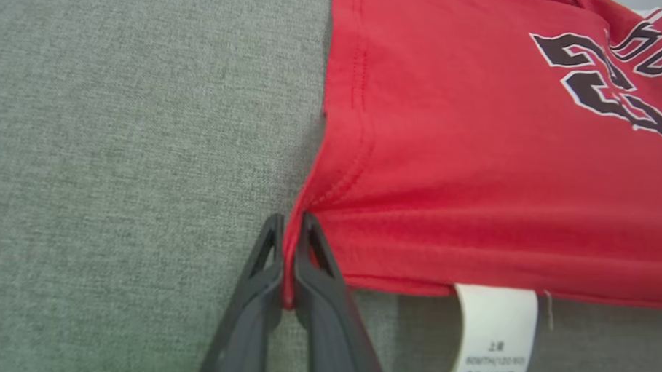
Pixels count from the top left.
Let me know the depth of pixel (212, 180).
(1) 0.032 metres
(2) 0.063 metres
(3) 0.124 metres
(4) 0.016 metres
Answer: 3
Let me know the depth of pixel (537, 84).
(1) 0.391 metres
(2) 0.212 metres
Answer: 2
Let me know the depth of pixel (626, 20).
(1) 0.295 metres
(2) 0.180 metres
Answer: 1
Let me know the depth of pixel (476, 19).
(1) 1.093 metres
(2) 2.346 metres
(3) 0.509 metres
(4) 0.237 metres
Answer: 4
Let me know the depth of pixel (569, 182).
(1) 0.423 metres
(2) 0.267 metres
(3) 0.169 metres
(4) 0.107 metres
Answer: 3
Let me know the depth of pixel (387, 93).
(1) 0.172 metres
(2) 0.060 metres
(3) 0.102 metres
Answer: 1
